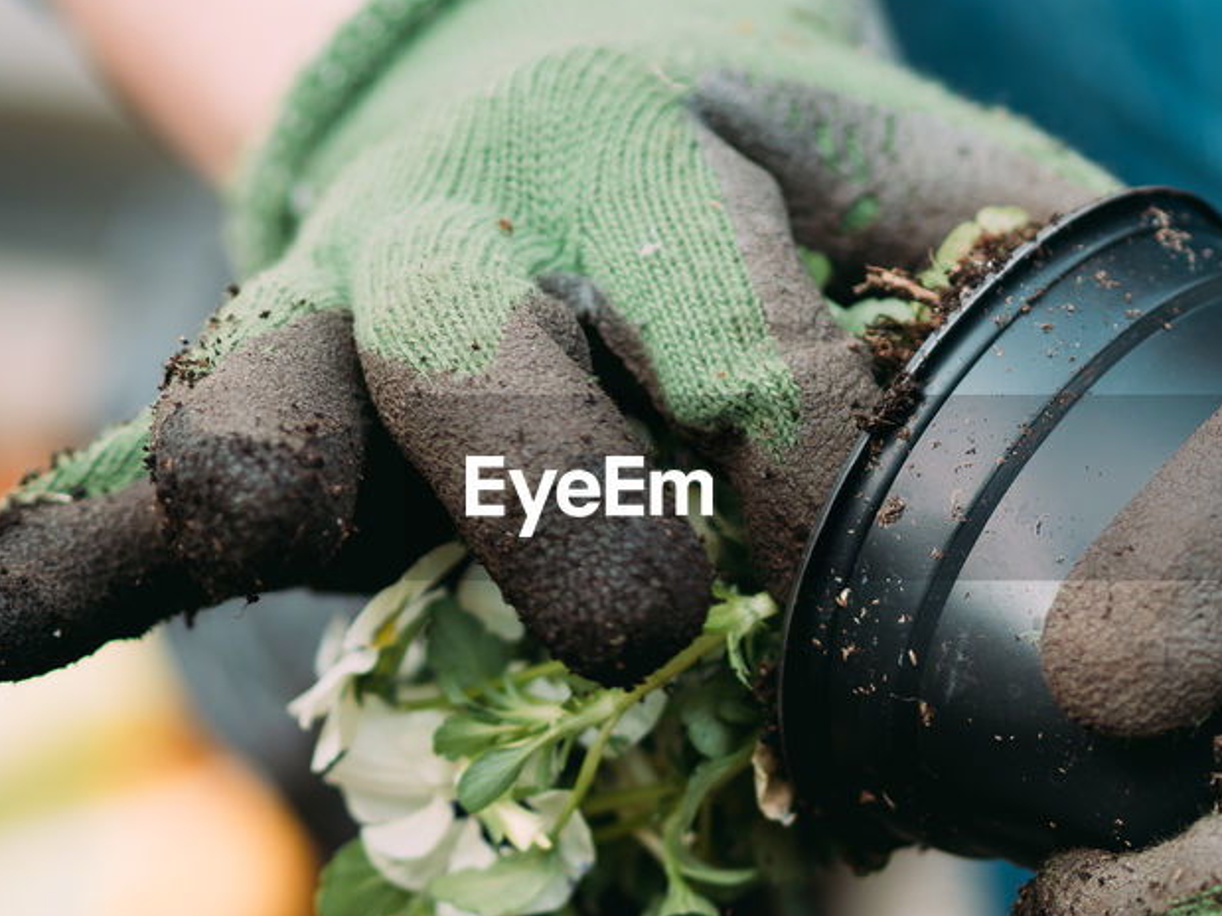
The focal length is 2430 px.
Query: What's the distance from my viewpoint to the black plastic pot seen at x=1009, y=537?
Result: About 31.4 centimetres.
